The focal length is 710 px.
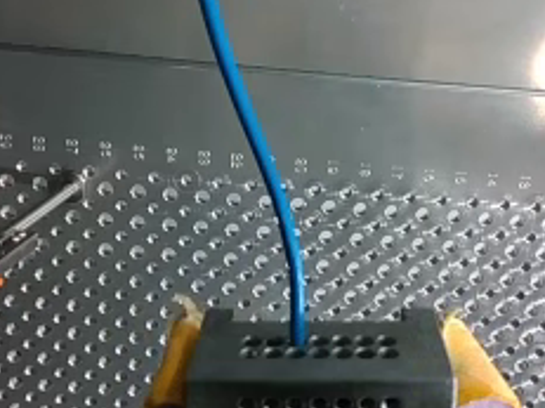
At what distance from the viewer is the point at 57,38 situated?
42.7cm

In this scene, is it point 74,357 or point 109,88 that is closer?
point 109,88

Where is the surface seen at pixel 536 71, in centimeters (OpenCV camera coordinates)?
(15.6, -7.8, 42.0)

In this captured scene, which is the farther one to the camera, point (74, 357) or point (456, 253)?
point (74, 357)

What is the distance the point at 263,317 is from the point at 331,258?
61 mm

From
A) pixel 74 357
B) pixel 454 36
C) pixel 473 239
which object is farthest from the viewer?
pixel 74 357

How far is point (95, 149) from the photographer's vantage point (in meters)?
0.443

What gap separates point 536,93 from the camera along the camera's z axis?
0.426 metres

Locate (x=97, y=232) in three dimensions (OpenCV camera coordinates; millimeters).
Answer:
(-110, 18, 456)

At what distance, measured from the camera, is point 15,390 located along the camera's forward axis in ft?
1.600

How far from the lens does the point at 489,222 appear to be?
44.7cm

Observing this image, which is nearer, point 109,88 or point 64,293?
point 109,88

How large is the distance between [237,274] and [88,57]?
0.522 ft

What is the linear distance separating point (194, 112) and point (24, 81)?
10.1cm

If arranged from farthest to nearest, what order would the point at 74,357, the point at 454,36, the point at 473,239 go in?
the point at 74,357 > the point at 473,239 > the point at 454,36

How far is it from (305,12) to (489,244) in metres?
0.184

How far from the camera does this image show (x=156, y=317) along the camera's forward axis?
470 mm

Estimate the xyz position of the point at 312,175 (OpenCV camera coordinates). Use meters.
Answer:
(0.025, -0.018, 0.442)

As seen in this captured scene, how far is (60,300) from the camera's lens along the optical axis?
0.469 m

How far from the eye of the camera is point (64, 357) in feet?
1.574

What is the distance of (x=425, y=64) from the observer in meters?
0.422

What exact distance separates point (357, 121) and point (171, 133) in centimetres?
11.3

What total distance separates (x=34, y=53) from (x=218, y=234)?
151 mm
